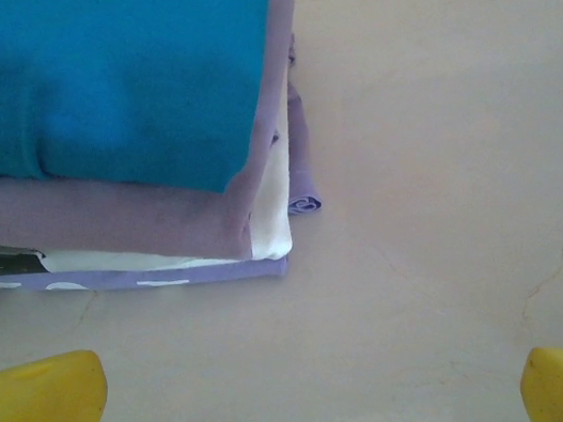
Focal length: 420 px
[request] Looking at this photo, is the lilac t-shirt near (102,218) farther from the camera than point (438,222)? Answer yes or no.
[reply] No
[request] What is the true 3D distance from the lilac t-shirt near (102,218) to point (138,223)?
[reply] 0.011 m
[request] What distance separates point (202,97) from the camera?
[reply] 0.123 m
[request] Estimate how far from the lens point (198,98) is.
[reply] 0.123 m
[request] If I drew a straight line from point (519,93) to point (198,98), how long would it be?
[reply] 0.210 m
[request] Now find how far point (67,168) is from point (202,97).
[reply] 0.044 m
